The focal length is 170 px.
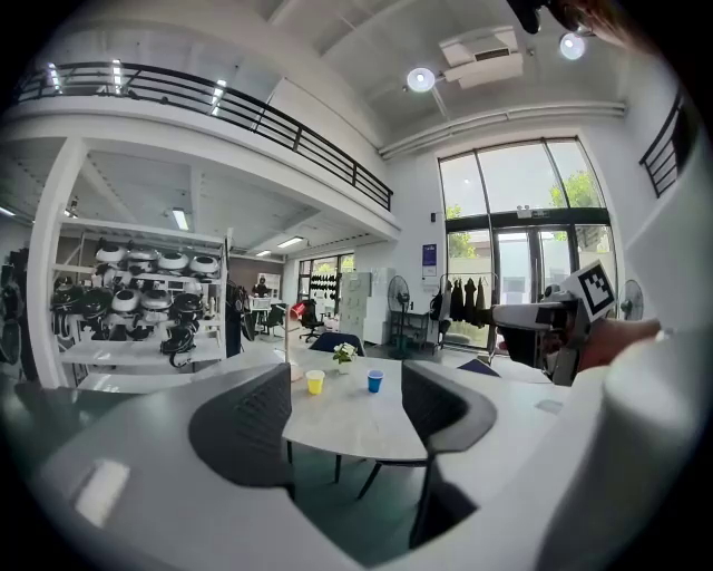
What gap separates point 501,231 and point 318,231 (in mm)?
4217

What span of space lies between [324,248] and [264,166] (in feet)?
12.837

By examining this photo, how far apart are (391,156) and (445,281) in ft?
11.847

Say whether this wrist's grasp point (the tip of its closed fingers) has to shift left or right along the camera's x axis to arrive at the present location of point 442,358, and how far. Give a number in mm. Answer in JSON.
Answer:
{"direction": "right", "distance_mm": 1673}

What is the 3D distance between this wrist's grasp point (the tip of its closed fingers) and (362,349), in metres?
1.057

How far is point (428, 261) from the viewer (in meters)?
3.366

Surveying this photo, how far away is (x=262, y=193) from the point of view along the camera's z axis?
240.8 centimetres

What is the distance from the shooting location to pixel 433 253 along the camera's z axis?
3295mm

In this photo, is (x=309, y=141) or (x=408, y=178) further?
(x=408, y=178)

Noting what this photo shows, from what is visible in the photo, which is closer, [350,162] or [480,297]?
[480,297]

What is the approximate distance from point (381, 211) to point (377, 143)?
2.261 m

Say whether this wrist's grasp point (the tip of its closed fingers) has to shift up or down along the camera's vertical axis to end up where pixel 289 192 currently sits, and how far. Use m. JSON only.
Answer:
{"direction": "up", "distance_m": 1.230}

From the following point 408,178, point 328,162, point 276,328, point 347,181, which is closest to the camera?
point 328,162

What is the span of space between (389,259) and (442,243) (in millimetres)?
1294

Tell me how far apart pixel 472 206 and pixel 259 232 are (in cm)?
528.4

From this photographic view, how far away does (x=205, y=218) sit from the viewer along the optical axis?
300.0 cm

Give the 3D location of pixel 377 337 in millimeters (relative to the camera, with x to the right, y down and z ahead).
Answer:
(565, 1199, 3455)

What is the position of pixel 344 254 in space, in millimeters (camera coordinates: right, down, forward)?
(-192, -870, 5416)

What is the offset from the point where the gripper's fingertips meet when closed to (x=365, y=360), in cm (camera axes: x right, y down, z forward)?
(8.3, 42.2, 83.3)

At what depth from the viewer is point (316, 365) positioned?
847 millimetres

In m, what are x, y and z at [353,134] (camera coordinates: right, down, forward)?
(0.073, -3.454, 3.189)

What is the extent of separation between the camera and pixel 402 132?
3498mm

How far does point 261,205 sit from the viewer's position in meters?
2.807

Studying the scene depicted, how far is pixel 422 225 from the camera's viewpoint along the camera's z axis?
3.503 metres

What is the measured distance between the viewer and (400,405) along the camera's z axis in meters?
0.529

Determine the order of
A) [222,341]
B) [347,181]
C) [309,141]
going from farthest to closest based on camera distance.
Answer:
[347,181], [309,141], [222,341]

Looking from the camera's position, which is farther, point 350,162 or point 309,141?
point 350,162
